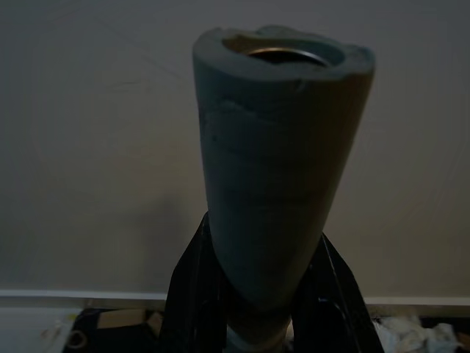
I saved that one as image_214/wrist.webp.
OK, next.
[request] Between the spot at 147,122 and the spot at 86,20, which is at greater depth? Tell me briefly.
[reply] Looks like the spot at 147,122.
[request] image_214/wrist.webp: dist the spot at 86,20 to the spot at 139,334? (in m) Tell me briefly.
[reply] roughly 0.782 metres
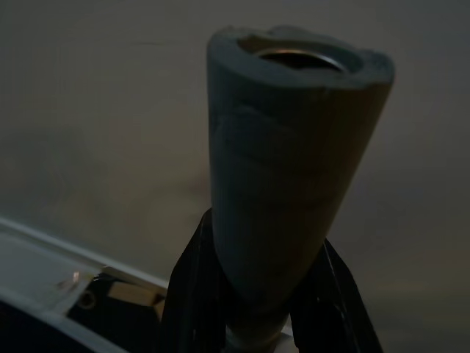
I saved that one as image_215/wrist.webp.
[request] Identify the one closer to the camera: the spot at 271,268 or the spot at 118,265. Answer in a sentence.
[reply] It's the spot at 271,268.
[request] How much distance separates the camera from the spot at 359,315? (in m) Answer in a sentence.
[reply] It's 0.062 metres away.
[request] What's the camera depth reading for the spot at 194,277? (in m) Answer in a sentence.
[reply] That's 0.063 metres.
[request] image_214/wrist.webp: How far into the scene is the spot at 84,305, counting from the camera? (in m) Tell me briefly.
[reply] Somewhere near 0.834 metres.
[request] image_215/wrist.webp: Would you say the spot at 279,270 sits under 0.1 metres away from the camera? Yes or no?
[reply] Yes
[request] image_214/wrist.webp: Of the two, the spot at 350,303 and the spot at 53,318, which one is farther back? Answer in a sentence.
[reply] That's the spot at 53,318.
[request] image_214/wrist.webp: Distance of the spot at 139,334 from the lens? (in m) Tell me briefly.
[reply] Roughly 0.804 metres from the viewpoint.
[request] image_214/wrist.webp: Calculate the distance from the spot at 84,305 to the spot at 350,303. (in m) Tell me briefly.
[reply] ~0.954 metres
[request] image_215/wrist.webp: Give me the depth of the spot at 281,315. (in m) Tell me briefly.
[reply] 0.077 metres.
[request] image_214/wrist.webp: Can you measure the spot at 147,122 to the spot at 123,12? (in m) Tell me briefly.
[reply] roughly 0.130 metres
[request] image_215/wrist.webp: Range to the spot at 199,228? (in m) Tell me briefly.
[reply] Depth: 0.074 metres.
